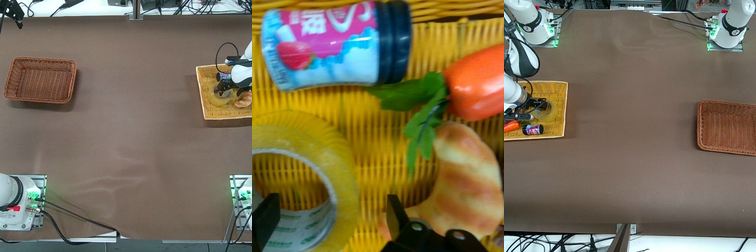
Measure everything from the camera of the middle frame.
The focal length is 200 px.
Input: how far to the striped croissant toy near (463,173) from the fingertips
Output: 9.9 cm
